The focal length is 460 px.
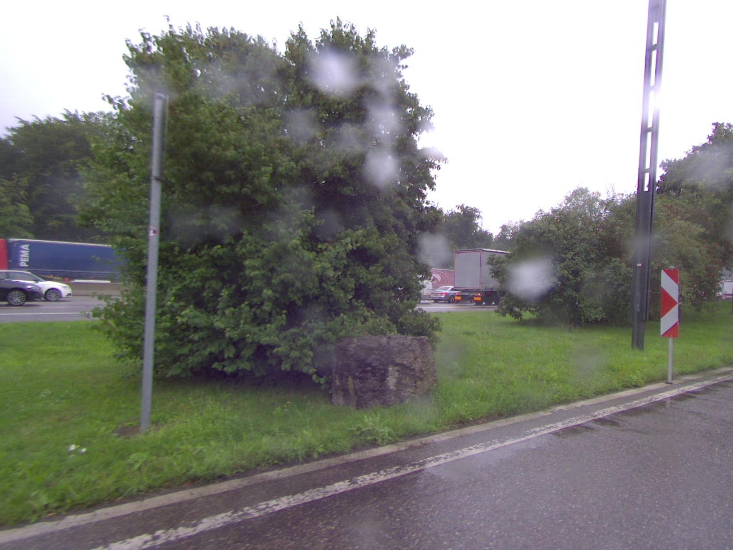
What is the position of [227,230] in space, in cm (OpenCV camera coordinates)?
(-173, -53, 586)

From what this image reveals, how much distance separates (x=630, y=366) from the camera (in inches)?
277

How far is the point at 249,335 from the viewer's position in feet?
16.7

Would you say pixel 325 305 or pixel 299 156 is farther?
pixel 325 305

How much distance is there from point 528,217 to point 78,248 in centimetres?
4162

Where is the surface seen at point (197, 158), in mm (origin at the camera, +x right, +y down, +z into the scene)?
(-1813, -1204, 5069)

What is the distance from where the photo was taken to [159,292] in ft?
19.7

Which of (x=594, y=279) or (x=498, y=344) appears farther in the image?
(x=594, y=279)

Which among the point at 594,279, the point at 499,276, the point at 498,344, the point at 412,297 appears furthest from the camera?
the point at 499,276

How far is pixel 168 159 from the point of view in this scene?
488 centimetres

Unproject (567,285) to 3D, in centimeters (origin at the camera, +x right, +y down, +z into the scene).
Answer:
(598, 29, 1324)

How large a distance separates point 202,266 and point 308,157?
1.85m

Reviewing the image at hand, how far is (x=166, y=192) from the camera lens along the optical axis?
6.07 m

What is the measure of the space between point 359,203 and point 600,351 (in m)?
5.51

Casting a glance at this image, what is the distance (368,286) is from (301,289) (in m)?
1.03

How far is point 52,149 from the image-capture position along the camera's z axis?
79.7m

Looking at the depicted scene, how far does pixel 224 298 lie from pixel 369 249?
1.85m

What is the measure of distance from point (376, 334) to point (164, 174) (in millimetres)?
2935

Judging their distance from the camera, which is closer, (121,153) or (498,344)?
(121,153)

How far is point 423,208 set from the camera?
785cm

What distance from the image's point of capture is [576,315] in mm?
13941

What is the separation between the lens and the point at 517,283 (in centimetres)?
1396

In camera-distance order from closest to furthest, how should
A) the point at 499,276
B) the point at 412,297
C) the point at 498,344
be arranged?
the point at 412,297, the point at 498,344, the point at 499,276
